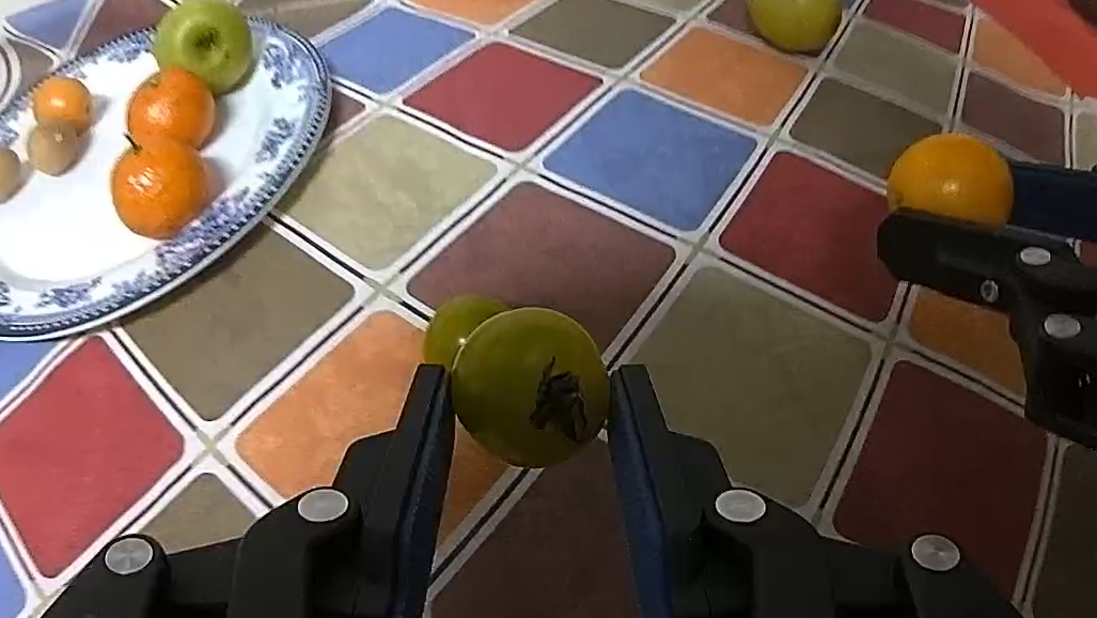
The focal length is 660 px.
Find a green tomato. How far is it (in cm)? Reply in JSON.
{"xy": [531, 387], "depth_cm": 10.5}
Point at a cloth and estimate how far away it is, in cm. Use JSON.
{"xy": [623, 154], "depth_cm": 26.3}
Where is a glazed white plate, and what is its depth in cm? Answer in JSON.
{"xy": [33, 283], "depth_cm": 20.7}
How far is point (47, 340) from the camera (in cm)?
19.4
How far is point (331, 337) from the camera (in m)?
0.201
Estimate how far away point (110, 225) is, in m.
0.234
